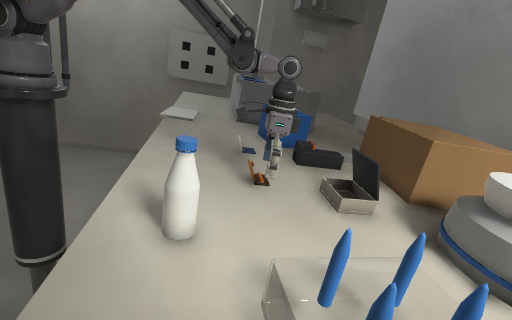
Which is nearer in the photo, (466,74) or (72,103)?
(466,74)

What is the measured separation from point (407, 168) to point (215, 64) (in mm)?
2088

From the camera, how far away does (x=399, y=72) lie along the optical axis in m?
1.36

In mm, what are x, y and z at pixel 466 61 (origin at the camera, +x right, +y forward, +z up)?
(809, 1013, 379)

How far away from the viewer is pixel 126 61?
7.625 feet

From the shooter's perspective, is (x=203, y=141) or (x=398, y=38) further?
(x=398, y=38)

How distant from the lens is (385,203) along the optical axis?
2.258ft

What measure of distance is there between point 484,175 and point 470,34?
2.138 ft

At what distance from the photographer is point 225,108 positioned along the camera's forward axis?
1585 mm

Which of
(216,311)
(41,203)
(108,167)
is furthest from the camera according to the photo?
(108,167)

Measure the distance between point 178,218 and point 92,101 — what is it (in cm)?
250.6

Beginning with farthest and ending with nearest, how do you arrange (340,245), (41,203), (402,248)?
(41,203) > (402,248) > (340,245)

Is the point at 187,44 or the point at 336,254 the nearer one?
the point at 336,254

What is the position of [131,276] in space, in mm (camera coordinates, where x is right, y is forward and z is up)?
(-157, 332, -147)

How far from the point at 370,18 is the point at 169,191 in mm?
2842

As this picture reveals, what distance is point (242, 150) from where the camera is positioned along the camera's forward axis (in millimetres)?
863

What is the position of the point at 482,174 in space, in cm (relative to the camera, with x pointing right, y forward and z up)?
(59.1, 68.8, -3.8)

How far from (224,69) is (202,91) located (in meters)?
0.29

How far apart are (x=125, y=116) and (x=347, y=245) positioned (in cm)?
263.5

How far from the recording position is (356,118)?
2856 millimetres

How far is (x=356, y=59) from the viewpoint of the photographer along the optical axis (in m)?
2.65

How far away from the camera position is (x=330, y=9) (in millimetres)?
2256

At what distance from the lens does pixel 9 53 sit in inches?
21.06
